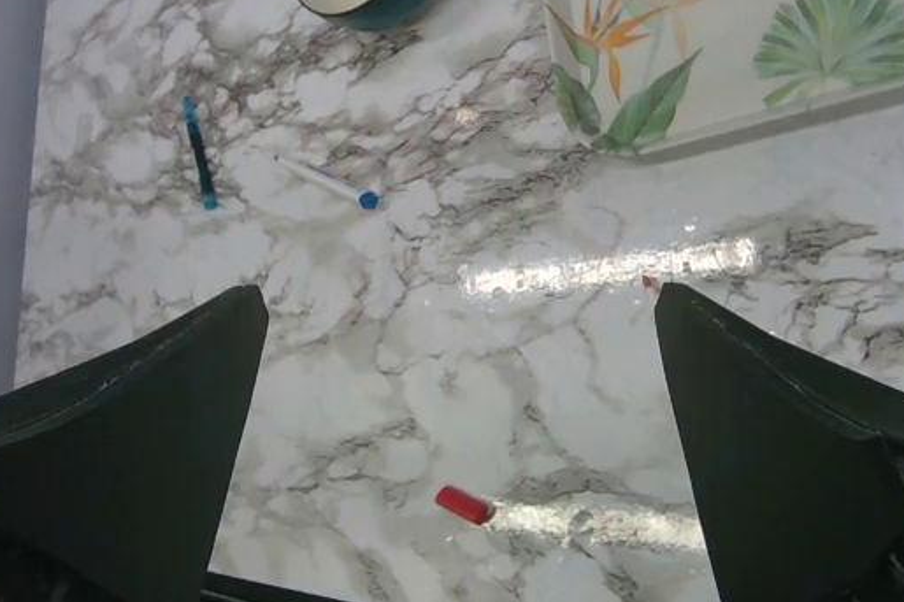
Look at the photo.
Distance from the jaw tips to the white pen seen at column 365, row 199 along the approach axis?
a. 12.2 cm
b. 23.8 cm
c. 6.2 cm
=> b.
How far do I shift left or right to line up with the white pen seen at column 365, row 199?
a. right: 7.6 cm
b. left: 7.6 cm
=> b.
